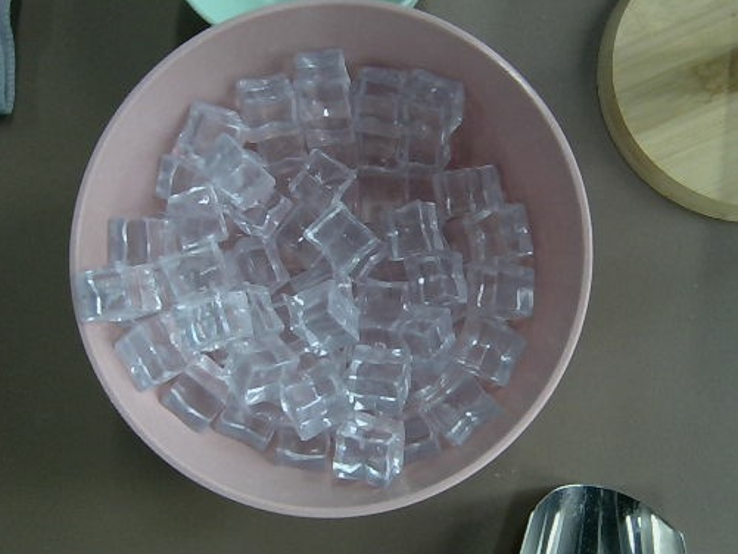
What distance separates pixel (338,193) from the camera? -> 31.7 cm
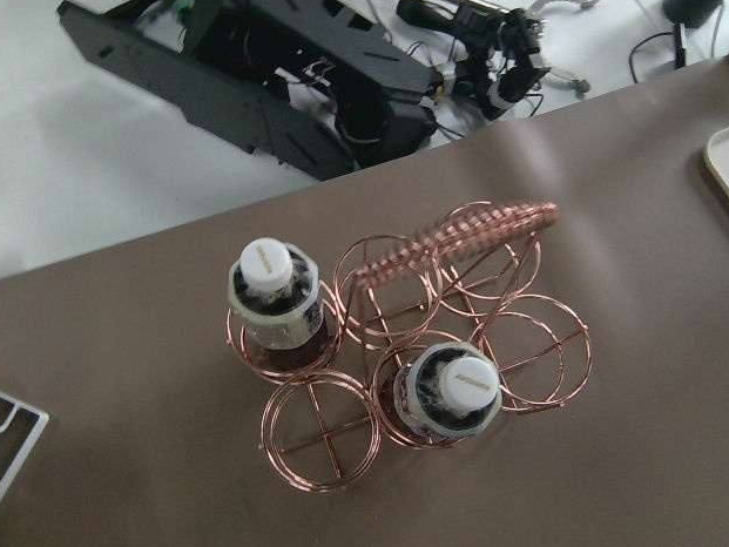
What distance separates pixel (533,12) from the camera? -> 79.3 cm
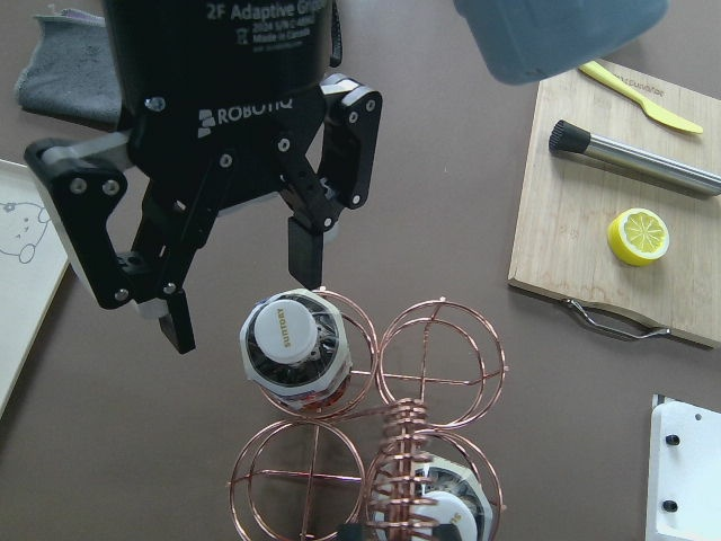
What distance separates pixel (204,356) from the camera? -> 47.1 cm
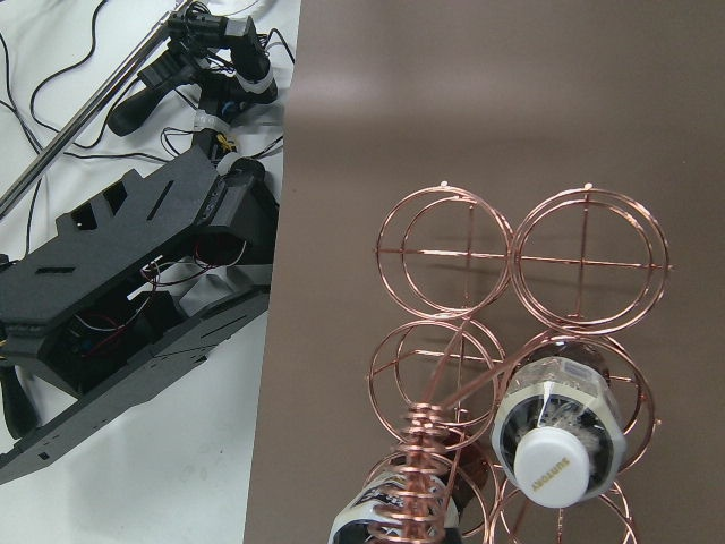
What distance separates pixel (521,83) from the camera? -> 45.6 cm
